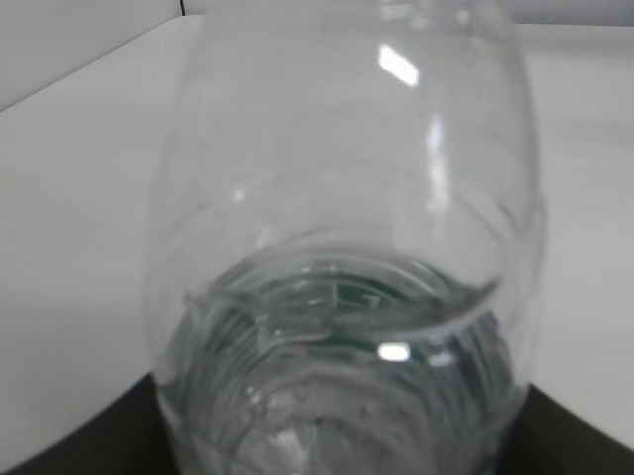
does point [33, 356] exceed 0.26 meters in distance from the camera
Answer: no
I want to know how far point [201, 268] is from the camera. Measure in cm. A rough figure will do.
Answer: 24 centimeters
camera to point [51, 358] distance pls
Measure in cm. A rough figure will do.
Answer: 20 centimeters
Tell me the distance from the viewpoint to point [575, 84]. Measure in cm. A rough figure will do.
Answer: 42 centimeters
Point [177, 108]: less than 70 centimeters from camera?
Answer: yes
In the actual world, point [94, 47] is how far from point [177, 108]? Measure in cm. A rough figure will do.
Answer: 18 centimeters
